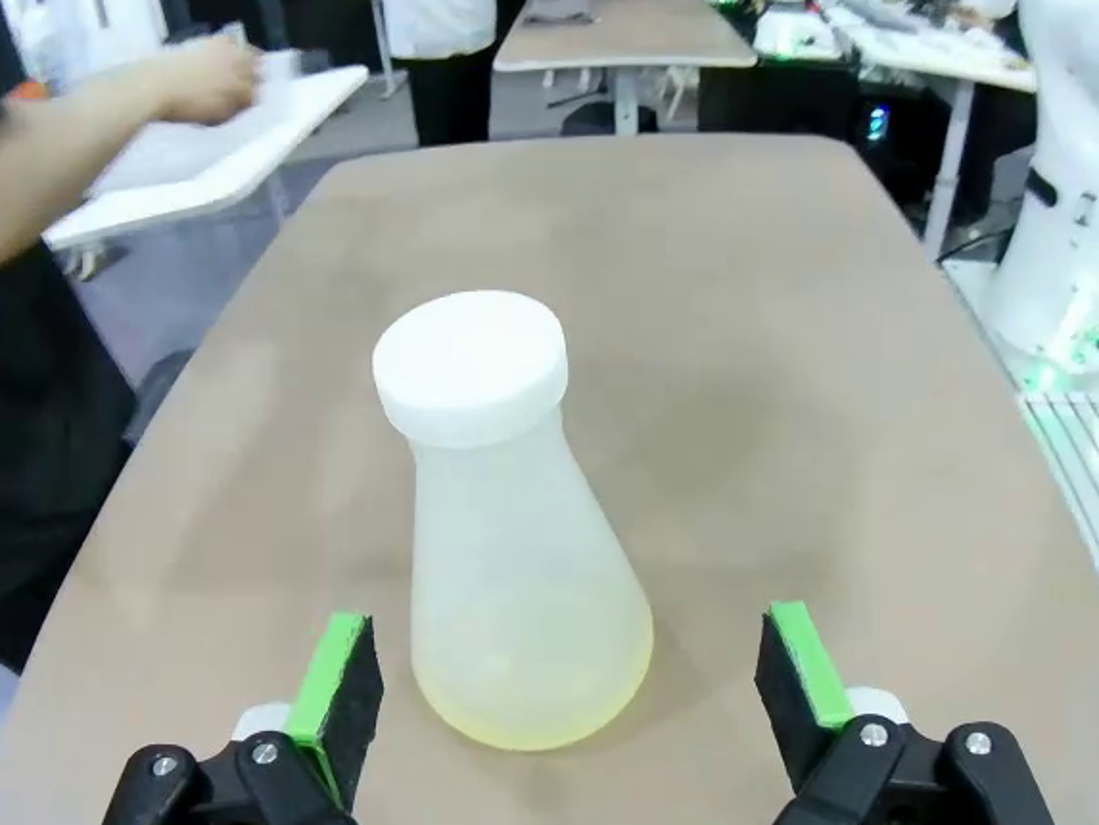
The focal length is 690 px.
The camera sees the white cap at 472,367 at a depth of 17.2 cm.
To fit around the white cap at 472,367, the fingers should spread 4.9 cm.
